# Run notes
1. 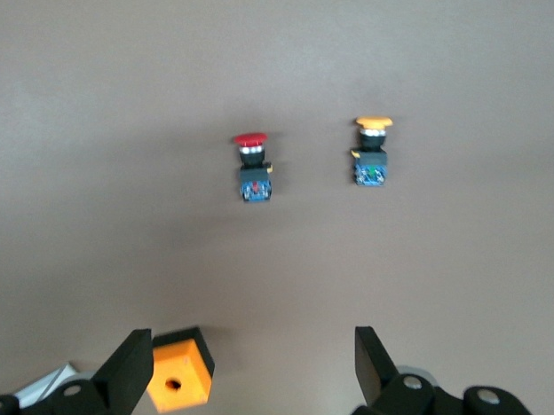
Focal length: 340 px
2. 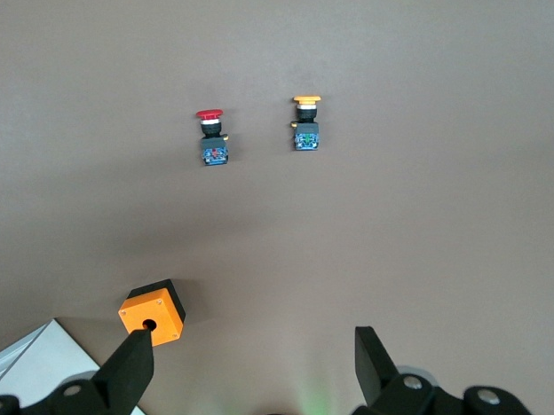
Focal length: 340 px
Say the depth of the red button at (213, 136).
around 491 mm
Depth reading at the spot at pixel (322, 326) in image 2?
around 626 mm
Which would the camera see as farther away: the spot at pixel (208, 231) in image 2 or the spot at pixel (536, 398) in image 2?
the spot at pixel (536, 398) in image 2
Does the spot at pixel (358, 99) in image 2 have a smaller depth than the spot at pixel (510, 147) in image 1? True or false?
false
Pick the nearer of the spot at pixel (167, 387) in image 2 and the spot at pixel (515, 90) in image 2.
the spot at pixel (515, 90) in image 2
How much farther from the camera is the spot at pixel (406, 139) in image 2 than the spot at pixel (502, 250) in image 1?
83 mm
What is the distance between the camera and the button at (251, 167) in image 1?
around 397 mm
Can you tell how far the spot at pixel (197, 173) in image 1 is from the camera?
around 423 mm
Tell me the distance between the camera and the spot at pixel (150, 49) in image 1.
around 379 mm
